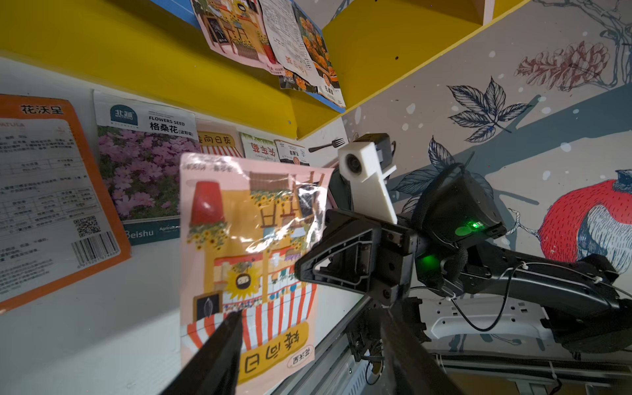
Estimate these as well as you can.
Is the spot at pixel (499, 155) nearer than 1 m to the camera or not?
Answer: yep
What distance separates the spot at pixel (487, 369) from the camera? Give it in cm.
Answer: Roughly 65.8 cm.
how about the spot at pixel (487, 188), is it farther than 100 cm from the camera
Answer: nope
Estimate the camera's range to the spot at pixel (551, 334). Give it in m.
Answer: Maybe 0.348 m.
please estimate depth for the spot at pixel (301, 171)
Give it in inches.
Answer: About 7.0 in from the camera.
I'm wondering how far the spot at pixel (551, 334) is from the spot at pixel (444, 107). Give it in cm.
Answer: ~61.8 cm
